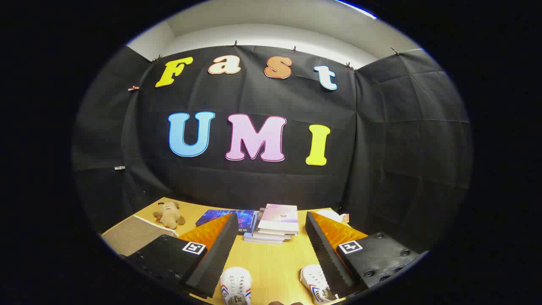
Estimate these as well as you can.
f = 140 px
(1) Which is at a greater distance from the camera, the spot at (383, 122) or the wooden table @ (271, 262)?
Solution: The spot at (383, 122).
(2) Is it the case that the spot at (348, 125) lies farther from the camera than the spot at (194, 149)? Yes or no?
Solution: Yes.
(3) how far away is the spot at (186, 200) from the camera in this shot
(Unit: cm)
Solution: Around 81.1cm.
(4) Distance of the spot at (302, 106) from the lens, in cm?
Solution: Around 83.3cm.
(5) Looking at this photo, what's the depth of the spot at (281, 140), in cm?
Solution: Around 83.9cm.
(6) Guess how far the spot at (169, 122) is from the lens. (Unit: cm)
Solution: Around 72.6cm.
(7) Judging from the image, how far is the wooden table @ (271, 262) from the spot at (281, 140), in cm?
Solution: Around 73.0cm.
